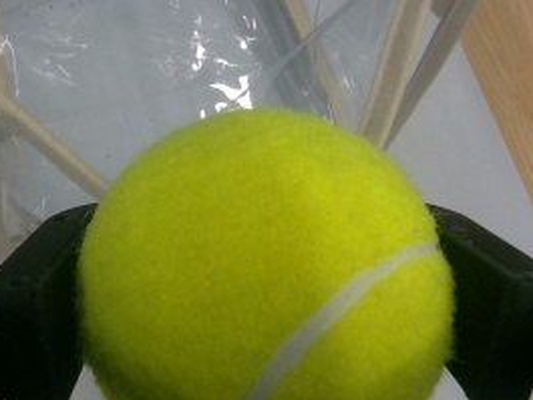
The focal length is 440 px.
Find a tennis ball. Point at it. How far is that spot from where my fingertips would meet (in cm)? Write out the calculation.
Where the fingertips would meet: at (254, 274), depth ≈ 11.2 cm
Tennis ball: at (266, 278), depth ≈ 6.5 cm
Ahead = object depth - fingertip depth = 6.5 - 11.2 = -4.7 cm
Right of the fingertips ≈ -0.2 cm
Down from the fingertips ≈ -0.3 cm
Straight-line distance = √(ahead² + right² + down²) = √((-4.7)² + (-0.2)² + (-0.3)²) = 4.7 cm
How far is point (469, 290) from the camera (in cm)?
8.3
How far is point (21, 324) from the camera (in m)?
0.07
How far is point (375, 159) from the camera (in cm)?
8.1
